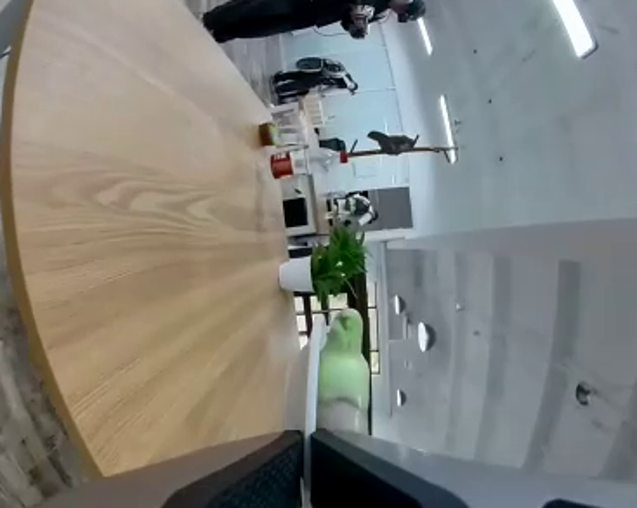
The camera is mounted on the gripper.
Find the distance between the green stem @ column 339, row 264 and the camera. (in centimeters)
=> Estimated at 65.6 cm.
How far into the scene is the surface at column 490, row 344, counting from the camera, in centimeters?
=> About 394.0 cm from the camera.
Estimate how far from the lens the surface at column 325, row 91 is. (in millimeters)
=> Approximately 4438 mm.
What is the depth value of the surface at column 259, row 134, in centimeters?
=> About 65.2 cm from the camera.
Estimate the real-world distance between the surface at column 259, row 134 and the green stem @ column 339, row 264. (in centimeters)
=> roughly 38.9 cm
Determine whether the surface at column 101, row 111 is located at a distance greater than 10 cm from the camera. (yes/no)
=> yes
